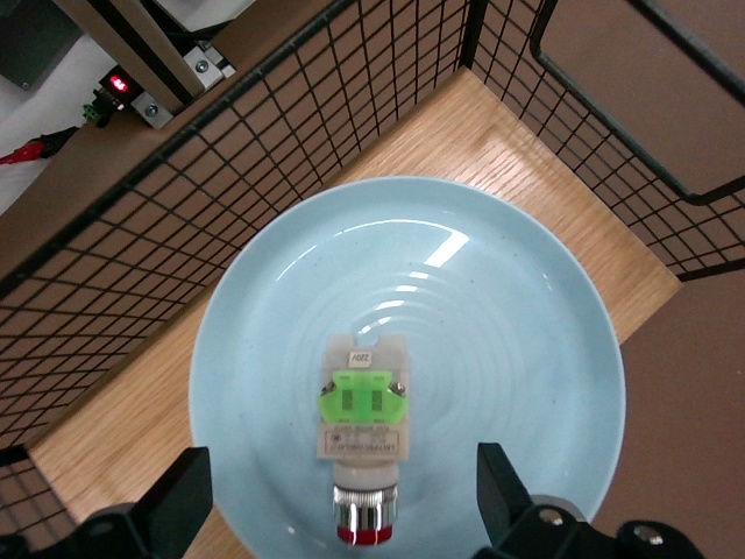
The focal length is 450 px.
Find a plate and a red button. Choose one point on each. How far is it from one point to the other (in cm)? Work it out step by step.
Plate: pixel (431, 261), depth ≈ 21.6 cm
Red button: pixel (366, 536), depth ≈ 17.7 cm
Difference in the image plane ≈ 11.4 cm
Depth difference = 21.6 - 17.7 = 3.9 cm
Distance = √(difference in the image plane² + depth difference²) = √(11.4² + 3.9²) = 12.0 cm
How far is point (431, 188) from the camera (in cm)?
20.9
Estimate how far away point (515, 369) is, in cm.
20.9
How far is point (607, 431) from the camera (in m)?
0.192
